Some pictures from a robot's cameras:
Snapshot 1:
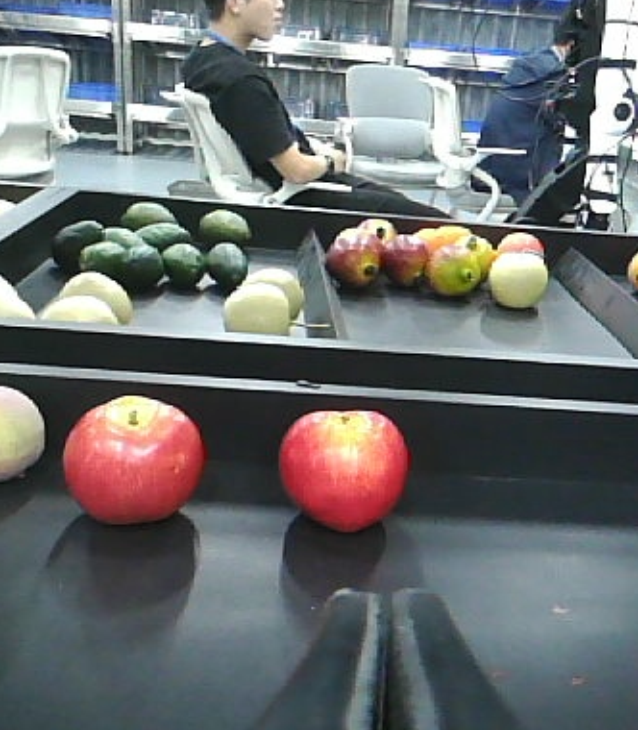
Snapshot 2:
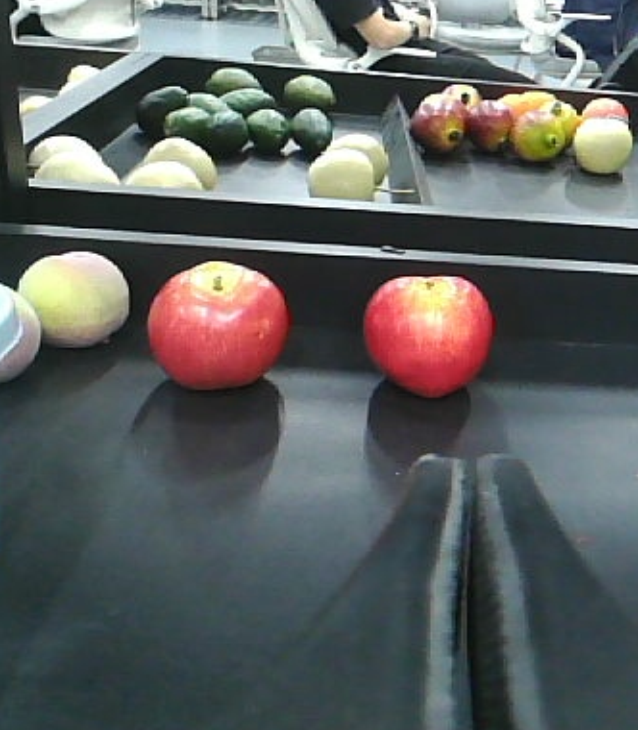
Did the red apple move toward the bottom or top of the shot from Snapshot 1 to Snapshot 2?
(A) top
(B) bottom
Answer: A
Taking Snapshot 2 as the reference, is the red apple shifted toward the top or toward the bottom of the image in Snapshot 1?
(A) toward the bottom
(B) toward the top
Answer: A
